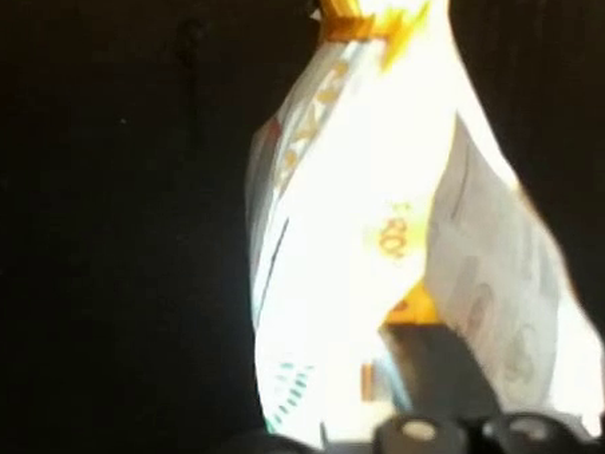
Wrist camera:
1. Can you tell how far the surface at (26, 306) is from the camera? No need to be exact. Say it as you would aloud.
Thirty-four centimetres
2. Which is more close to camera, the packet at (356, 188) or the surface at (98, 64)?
The packet at (356, 188)
